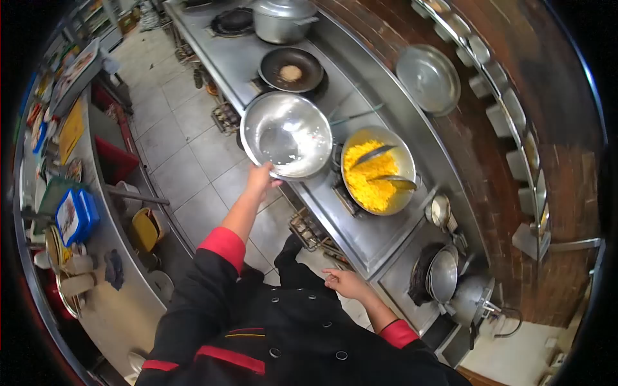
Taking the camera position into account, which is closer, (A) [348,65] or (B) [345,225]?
(B) [345,225]

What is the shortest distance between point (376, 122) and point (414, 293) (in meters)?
0.93

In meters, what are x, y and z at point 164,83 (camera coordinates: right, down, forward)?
(-1.440, -1.076, 1.302)

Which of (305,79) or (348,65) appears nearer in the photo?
(305,79)

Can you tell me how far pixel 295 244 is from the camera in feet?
4.66

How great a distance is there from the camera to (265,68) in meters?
0.77

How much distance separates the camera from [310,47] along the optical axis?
2.789 feet

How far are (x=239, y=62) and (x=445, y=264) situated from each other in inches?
58.33

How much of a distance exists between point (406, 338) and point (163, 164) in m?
1.86

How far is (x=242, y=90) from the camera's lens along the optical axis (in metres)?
0.75

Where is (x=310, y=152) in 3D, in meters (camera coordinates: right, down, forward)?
(-0.004, -0.154, 0.726)

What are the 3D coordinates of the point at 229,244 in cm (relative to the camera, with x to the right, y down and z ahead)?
(-16.2, 10.0, 35.8)

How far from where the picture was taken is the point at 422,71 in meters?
0.61

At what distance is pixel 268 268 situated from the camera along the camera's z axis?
4.579 ft

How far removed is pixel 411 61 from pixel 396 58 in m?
0.08

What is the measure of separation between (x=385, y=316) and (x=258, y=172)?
1.649ft

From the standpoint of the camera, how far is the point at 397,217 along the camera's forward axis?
0.86m

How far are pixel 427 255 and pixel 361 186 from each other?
1.837ft

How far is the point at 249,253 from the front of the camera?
142.3cm

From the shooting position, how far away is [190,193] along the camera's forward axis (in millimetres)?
1322
